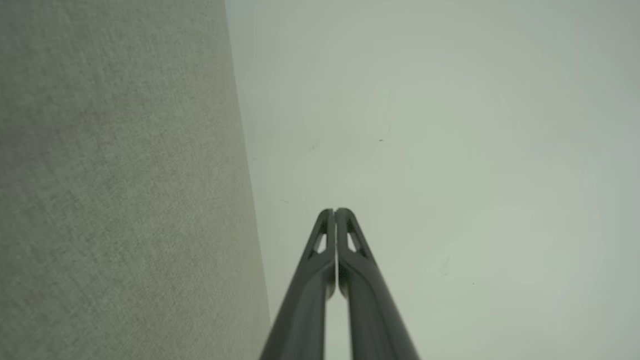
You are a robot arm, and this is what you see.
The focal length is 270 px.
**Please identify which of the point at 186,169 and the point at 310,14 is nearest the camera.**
the point at 186,169

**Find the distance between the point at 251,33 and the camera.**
0.481 metres

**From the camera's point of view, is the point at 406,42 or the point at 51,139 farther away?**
the point at 406,42

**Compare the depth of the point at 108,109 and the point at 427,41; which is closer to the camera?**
the point at 108,109

